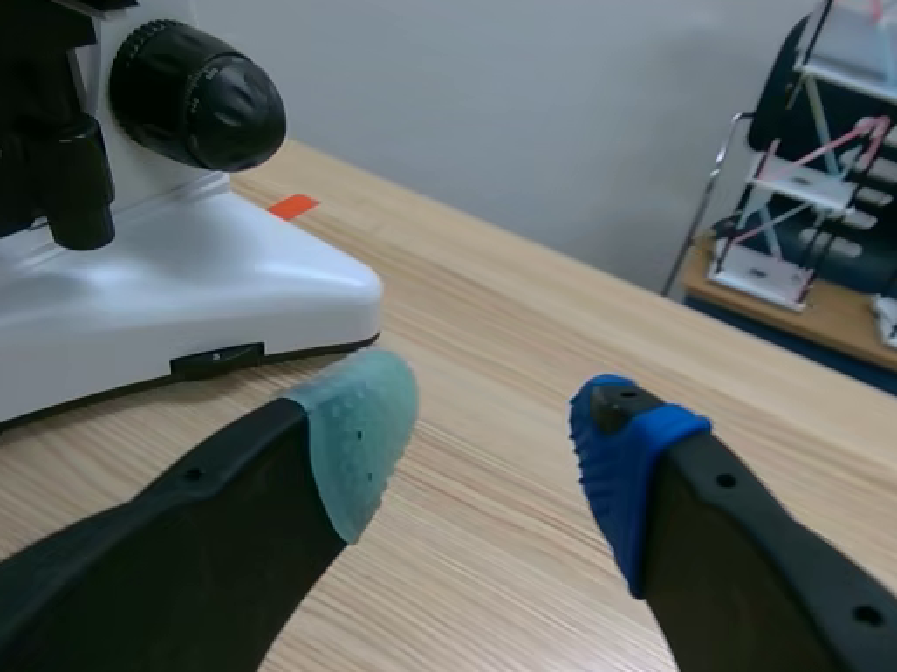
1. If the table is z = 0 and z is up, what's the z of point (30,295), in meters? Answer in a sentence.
Relative to the table, the height of point (30,295) is 0.063 meters.
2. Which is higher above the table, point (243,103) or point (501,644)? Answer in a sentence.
The one that's higher is point (243,103).
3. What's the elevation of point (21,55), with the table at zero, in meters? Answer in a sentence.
Relative to the table, the height of point (21,55) is 0.159 meters.
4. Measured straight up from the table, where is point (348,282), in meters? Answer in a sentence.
Measured up from the table, point (348,282) is at 0.044 meters.
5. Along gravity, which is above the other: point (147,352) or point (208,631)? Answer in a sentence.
Of point (147,352) and point (208,631), point (208,631) is higher.
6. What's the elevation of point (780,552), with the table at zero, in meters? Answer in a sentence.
Relative to the table, the height of point (780,552) is 0.209 meters.
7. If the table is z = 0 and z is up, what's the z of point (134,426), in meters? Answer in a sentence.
Measured up from the table, point (134,426) is at 0.000 meters.
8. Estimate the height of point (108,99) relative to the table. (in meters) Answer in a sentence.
Measured up from the table, point (108,99) is at 0.122 meters.
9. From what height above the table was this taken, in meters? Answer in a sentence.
The lens's height over the table is 0.257 meters.
